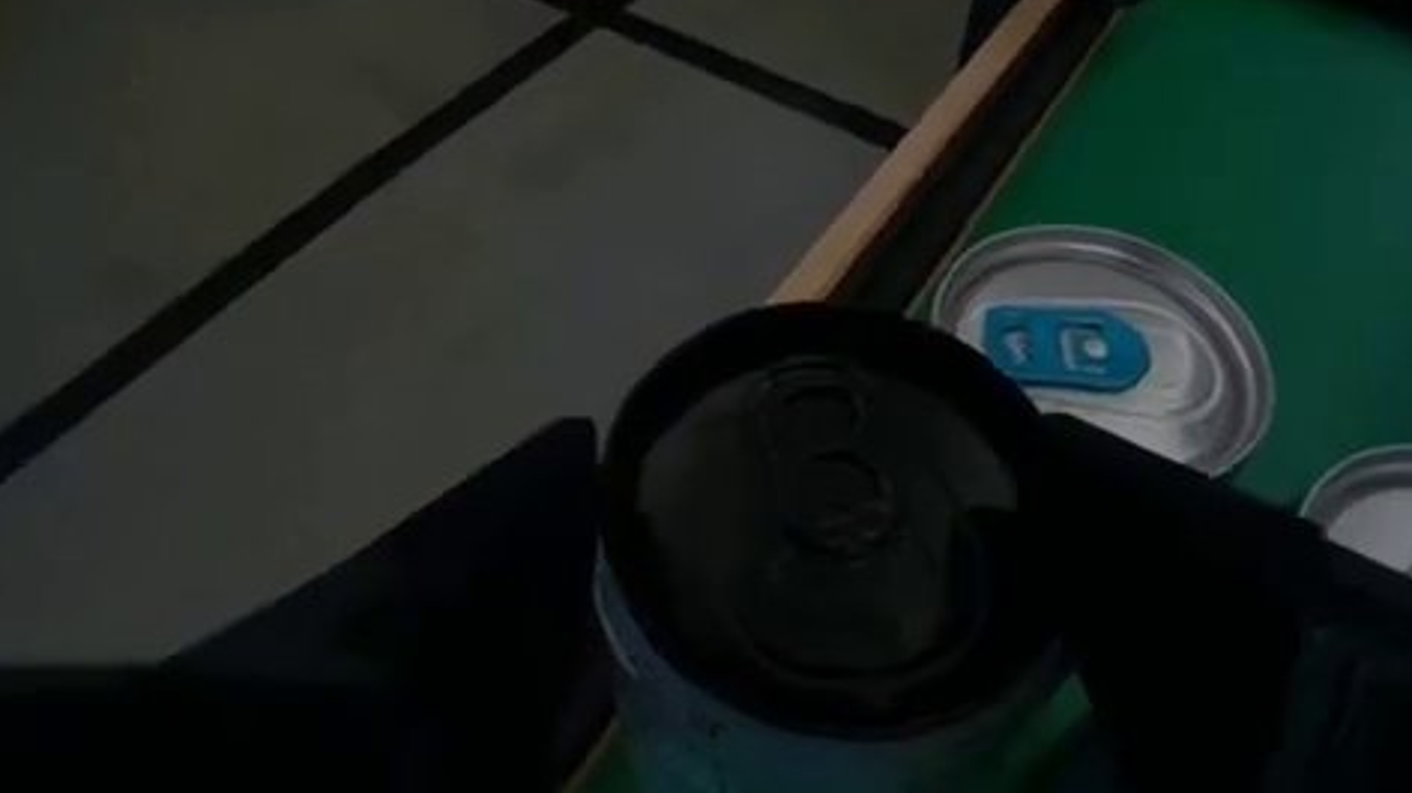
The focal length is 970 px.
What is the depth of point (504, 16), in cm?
191.4
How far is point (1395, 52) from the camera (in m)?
0.43
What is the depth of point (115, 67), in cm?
180.3
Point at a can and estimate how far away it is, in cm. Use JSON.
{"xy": [1096, 315], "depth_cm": 15.5}
